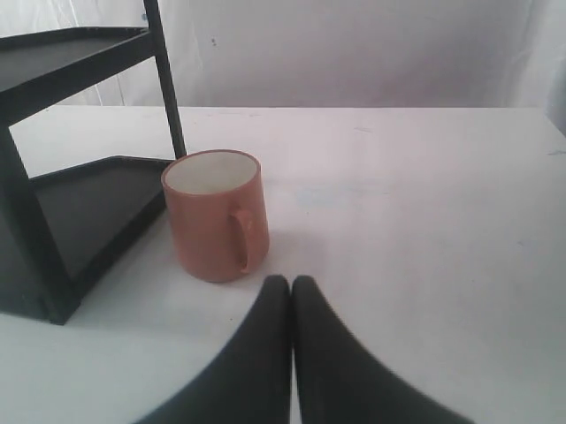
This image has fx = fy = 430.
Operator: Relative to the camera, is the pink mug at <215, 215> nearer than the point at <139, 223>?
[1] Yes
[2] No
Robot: 1
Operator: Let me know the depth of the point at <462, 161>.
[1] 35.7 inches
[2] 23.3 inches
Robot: 2
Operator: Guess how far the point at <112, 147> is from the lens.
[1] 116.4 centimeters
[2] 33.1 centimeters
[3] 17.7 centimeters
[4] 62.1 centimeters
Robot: 4
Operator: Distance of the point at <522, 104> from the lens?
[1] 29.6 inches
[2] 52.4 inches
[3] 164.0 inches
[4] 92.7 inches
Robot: 1
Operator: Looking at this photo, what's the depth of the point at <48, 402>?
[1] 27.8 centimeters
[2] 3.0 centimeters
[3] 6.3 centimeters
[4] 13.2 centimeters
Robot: 1
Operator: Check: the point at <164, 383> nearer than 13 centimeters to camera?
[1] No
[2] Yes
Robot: 1
